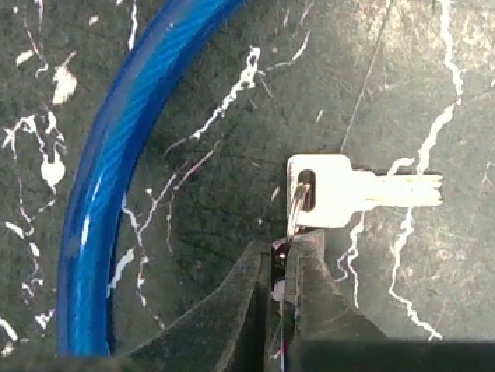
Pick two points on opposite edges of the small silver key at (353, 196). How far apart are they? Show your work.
Real size ≈ 4.1 cm
Edges: (285, 196), (441, 196)
Size in pixels = 441 - 285 = 156 px
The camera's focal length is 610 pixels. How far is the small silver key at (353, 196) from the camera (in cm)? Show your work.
Depth = focal length * real size / size in pixels = 610 * 4.1 / 156 = 16.0 cm
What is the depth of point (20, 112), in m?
0.149
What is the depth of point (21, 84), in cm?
14.7
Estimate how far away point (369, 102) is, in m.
0.152
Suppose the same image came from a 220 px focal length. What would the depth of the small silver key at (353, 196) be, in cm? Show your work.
Depth = focal length * real size / size in pixels = 220 * 4.1 / 156 = 5.8 cm
